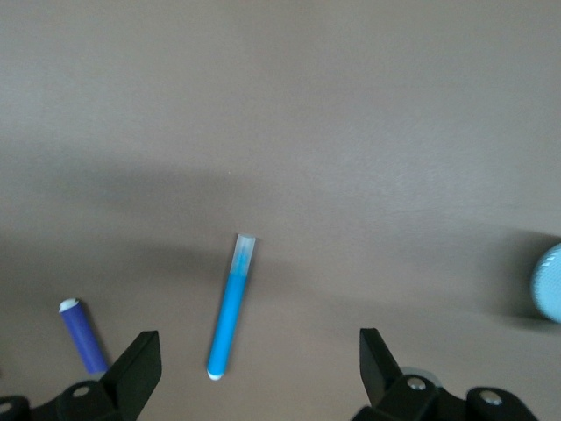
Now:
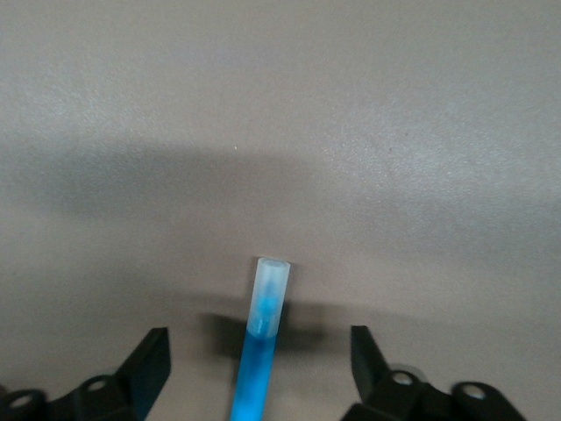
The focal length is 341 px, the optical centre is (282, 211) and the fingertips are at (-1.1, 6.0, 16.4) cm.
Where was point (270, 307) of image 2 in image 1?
[243, 260]
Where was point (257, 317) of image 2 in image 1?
[236, 265]
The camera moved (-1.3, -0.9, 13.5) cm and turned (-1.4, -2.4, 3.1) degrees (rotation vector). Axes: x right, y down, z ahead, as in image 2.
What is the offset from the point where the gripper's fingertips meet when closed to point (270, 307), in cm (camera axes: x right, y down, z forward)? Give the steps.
Same point in image 1: (243, 260)
Lens distortion: small
Without the rotation = (243, 260) rotated by (1.4, 2.4, -3.1) degrees = (260, 253)
Parallax in y = 253 - 307 = -54 px
Pixels from centre = 253 - 211 = 42 px
Depth = (focal length × move down - pixels from centre × move ahead) / parallax = (341 × (-0.9) - 42 × 13.5) / (-54) = (-306.9 - 567) / (-54) = -873.9 / (-54) = 16.2 cm
Right of the camera = (x - centre x) × depth / focal length = (270 - 282) × 16.2 / 341 = -0.6 cm
Down from the camera = (y - centre y) × depth / focal length = (307 - 211) × 16.2 / 341 = 4.6 cm
Offset = (right, down, depth) - fingertips = (-0.6, 4.6, 16.2) - (-1.1, 6.0, 16.4) = (0.5, -1.4, -0.2) cm
Would closing now pinch that exact spot? maybe
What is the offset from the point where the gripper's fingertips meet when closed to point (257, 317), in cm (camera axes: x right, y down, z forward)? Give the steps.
Same point in image 1: (236, 265)
Lens distortion: small
Without the rotation = (236, 265) rotated by (1.4, 2.4, -3.1) degrees = (253, 258)
Parallax in y = 258 - 317 = -59 px
Pixels from centre = 258 - 211 = 47 px
Depth = (focal length × move down - pixels from centre × move ahead) / parallax = (341 × (-0.9) - 47 × 13.5) / (-59) = (-306.9 - 634.5) / (-59) = -941.4 / (-59) = 16.0 cm
Right of the camera = (x - centre x) × depth / focal length = (257 - 282) × 16.0 / 341 = -1.2 cm
Down from the camera = (y - centre y) × depth / focal length = (317 - 211) × 16.0 / 341 = 5.0 cm
Offset = (right, down, depth) - fingertips = (-1.2, 5.0, 16.0) - (-1.1, 6.0, 16.4) = (-0.1, -1.0, -0.4) cm
Would closing now pinch that exact spot? maybe
